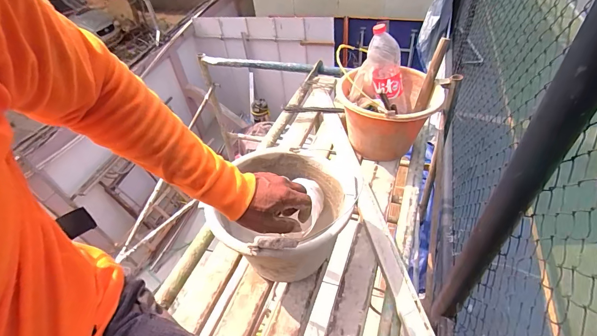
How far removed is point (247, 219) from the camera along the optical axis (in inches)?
17.44

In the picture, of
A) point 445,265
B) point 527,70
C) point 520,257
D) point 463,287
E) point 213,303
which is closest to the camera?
point 213,303

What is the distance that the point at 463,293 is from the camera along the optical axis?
1199mm

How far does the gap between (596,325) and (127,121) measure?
0.743 metres

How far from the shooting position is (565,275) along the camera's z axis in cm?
60.8

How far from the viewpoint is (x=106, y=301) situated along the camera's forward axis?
1.153ft

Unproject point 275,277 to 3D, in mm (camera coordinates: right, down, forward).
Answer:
(-48, 232, 670)

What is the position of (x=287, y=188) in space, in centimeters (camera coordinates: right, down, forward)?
(-1.6, 3.0, 45.6)

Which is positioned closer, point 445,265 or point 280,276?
point 280,276

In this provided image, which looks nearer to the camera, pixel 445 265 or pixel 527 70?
pixel 527 70

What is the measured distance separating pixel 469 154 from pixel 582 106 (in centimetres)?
98.5

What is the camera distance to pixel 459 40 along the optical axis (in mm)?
2319

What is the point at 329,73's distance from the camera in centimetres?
137.4

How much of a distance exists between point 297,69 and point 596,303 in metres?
1.265

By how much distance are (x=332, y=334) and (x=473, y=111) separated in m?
1.315

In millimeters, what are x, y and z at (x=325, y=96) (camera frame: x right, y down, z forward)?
(101, -268, 1190)

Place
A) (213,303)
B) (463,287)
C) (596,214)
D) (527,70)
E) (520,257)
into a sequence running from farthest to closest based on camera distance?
(463,287) → (527,70) → (520,257) → (213,303) → (596,214)

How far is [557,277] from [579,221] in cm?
13.5

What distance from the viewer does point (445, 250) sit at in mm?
1474

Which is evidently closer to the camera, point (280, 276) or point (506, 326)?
point (280, 276)

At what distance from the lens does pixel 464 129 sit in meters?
1.584

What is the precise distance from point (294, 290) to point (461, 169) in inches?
47.67

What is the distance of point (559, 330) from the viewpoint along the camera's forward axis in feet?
1.924
